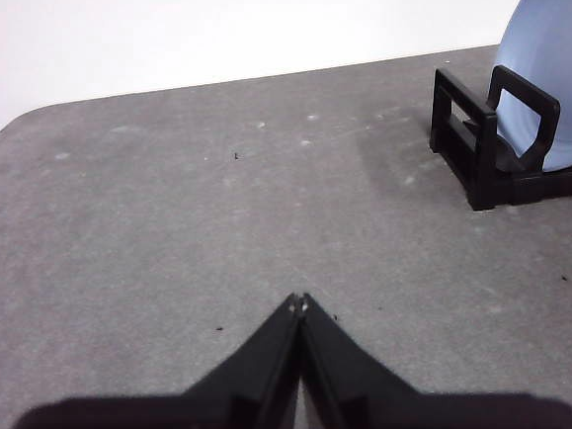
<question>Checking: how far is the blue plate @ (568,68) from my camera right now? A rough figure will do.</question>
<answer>38 centimetres.</answer>
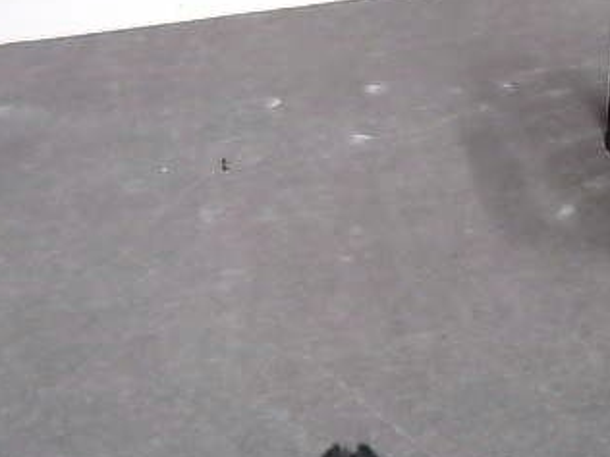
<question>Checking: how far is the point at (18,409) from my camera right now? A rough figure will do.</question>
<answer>32 centimetres.</answer>
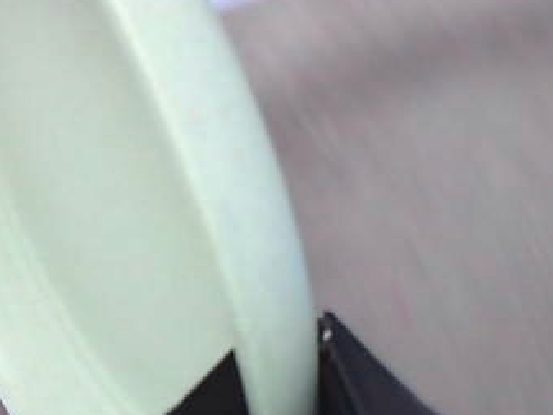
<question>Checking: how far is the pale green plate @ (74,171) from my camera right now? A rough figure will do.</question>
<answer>18 centimetres.</answer>
